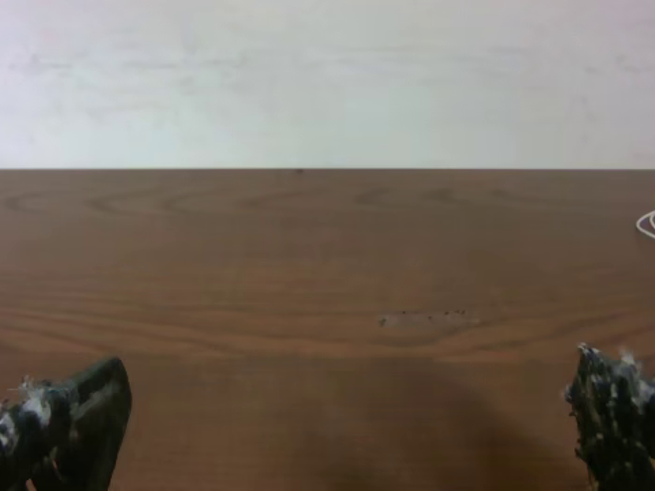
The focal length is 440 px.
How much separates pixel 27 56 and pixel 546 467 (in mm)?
703

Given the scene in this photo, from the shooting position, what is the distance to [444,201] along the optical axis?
524 mm

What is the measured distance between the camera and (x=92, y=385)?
0.09 meters

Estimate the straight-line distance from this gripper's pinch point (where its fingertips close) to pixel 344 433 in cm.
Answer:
19.6

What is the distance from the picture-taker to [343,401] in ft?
0.96

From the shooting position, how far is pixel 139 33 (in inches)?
21.45

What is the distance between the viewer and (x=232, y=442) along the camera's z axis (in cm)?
27.1

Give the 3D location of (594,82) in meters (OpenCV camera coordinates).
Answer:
(0.330, -0.202, 0.532)

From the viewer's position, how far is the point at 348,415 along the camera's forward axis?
284mm

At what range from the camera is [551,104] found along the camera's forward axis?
54.9cm

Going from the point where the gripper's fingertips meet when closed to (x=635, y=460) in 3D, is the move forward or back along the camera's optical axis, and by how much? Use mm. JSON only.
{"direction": "back", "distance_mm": 25}

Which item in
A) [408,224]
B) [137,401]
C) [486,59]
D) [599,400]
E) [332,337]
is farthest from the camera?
[486,59]

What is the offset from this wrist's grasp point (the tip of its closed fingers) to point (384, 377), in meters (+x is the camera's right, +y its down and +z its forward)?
(0.037, 0.057, 0.213)

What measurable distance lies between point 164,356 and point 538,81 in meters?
0.52

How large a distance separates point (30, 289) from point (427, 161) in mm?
477

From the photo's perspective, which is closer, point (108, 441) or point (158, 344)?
point (108, 441)

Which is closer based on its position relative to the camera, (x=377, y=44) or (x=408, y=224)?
(x=408, y=224)

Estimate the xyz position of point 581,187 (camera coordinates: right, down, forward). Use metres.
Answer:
(0.320, -0.073, 0.543)

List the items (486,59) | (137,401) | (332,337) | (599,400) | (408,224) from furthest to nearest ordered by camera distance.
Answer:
(486,59) → (408,224) → (332,337) → (137,401) → (599,400)

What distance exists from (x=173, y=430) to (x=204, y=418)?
0.02m

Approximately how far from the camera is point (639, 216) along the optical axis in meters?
0.48

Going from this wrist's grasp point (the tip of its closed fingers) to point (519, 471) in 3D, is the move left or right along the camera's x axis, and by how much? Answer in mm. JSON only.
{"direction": "right", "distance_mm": 106}

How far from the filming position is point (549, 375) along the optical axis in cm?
30.2

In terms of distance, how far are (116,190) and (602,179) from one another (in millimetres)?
630

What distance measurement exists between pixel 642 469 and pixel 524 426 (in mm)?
227

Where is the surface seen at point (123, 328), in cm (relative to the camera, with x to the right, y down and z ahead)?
(-16.4, 6.7, 36.1)

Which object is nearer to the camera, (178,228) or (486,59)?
(178,228)
